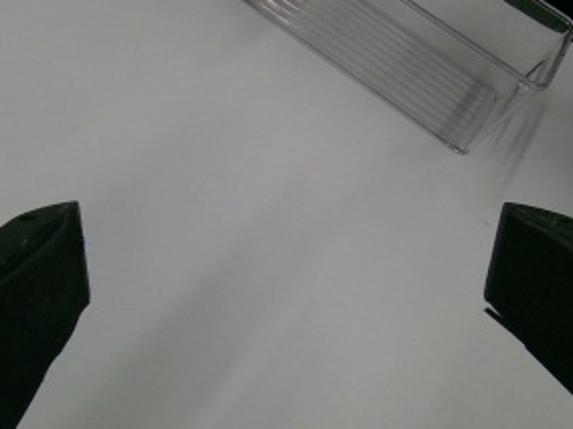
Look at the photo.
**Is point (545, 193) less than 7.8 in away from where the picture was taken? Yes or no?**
No.

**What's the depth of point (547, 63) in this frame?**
Approx. 12.3 in.

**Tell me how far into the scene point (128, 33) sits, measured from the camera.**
Approx. 11.9 in.

